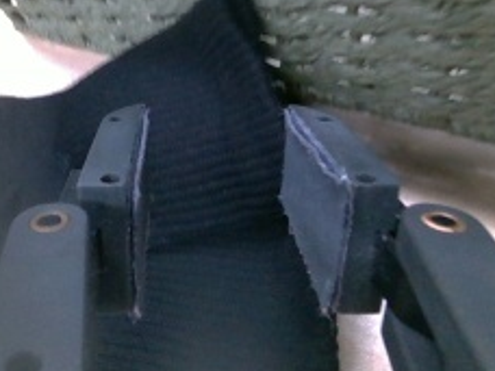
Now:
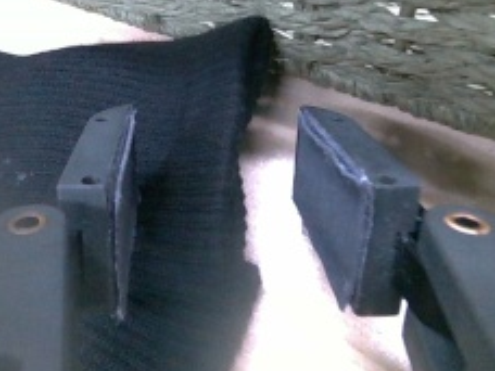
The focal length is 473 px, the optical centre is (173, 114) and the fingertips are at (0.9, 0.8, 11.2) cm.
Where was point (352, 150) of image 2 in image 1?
[335, 149]
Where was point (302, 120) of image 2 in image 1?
[289, 119]
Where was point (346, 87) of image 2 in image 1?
[328, 100]
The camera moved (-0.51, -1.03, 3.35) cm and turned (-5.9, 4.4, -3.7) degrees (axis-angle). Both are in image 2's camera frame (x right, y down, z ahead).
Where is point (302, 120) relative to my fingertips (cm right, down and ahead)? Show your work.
Same point in image 1: (289, 119)
Lens distortion: small
With the camera's turn undone = (289, 119) rotated by (5.9, -4.4, 3.7) degrees = (252, 77)
Disparity in x = 252 − 302 = -50 px
Pixels from centre = 252 − 173 = 79 px
Depth = (focal length × move right − pixels from centre × move ahead) / disparity = (473 × (-0.51) − 79 × 3.35) / (-50) = (-241.23 − 264.65) / (-50) = -505.88 / (-50) = 10.1 cm
Right of the camera = (x − centre x) × depth / focal length = (302 − 173) × 10.1 / 473 = 2.8 cm
Down from the camera = (y − centre y) × depth / focal length = (120 − 114) × 10.1 / 473 = 0.1 cm
Offset = (right, down, depth) − fingertips = (2.8, 0.1, 10.1) − (0.9, 0.8, 11.2) = (1.9, -0.7, -1.1) cm
Between the fingers? maybe
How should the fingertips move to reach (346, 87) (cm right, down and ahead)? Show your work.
Same point in image 1: (328, 100)
Lens distortion: small
With the camera's turn undone = (328, 100) rotated by (5.9, -4.4, 3.7) degrees = (292, 61)
Disparity in x = 292 − 346 = -54 px
Pixels from centre = 292 − 173 = 119 px
Depth = (focal length × move right − pixels from centre × move ahead) / disparity = (473 × (-0.51) − 119 × 3.35) / (-54) = (-241.23 − 398.65) / (-54) = -639.88 / (-54) = 11.8 cm
Right of the camera = (x − centre x) × depth / focal length = (346 − 173) × 11.8 / 473 = 4.3 cm
Down from the camera = (y − centre y) × depth / focal length = (87 − 114) × 11.8 / 473 = -0.7 cm
Offset = (right, down, depth) − fingertips = (4.3, -0.7, 11.8) − (0.9, 0.8, 11.2) = (3.4, -1.5, 0.6) cm
Between the fingers? maybe
